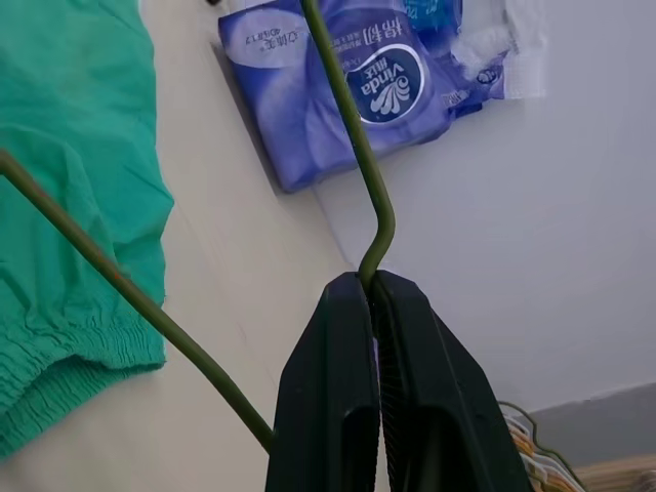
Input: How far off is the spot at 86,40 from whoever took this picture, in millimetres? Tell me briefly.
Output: Measured from the camera, the spot at 86,40 is 278 mm away.
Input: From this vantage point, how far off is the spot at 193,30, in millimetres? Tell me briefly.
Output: The spot at 193,30 is at a depth of 497 mm.
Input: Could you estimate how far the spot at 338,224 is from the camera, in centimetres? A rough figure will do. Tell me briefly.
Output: Relative to the camera, the spot at 338,224 sits at a depth of 70 cm.
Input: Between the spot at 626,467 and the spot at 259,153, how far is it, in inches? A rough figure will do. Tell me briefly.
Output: Between the spot at 259,153 and the spot at 626,467, the distance is 23 in.
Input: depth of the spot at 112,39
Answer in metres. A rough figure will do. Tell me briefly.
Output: Seen from the camera, the spot at 112,39 lies at a depth of 0.31 m.
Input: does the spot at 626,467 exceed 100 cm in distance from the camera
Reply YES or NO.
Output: NO.
